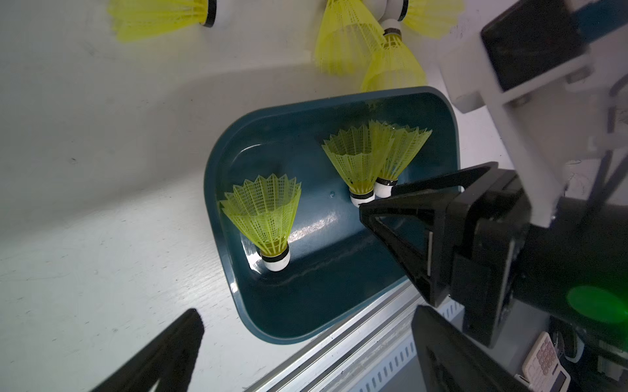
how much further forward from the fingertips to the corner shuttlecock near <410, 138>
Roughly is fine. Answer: approx. 14 cm
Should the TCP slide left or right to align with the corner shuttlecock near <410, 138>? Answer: right
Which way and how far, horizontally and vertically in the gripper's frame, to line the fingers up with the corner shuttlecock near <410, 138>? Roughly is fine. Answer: right by 9 cm / up by 4 cm
